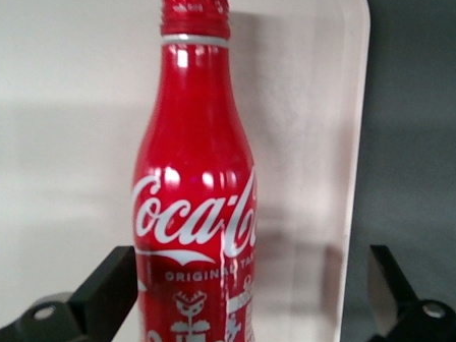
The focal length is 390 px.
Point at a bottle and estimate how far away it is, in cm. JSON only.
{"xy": [194, 180], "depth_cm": 13.5}
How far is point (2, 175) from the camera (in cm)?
19.9
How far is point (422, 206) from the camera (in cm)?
20.3
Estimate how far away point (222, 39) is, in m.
0.15
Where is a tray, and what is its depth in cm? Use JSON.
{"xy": [35, 76], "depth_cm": 19.6}
